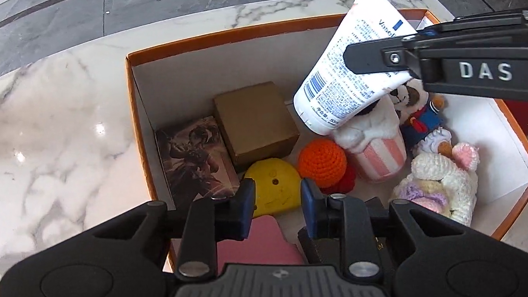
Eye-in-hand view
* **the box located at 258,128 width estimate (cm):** 6.0
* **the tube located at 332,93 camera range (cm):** 19.0
